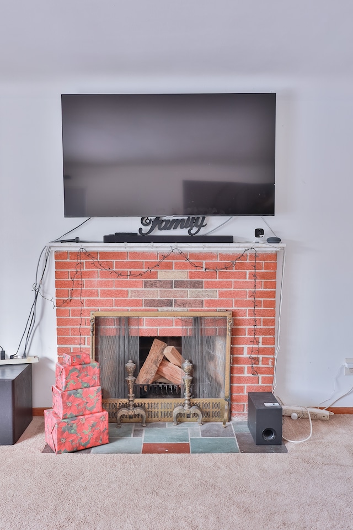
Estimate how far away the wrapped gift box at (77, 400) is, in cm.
237.5
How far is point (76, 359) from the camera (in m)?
2.426
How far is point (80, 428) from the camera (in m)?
2.348
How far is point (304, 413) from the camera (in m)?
2.725
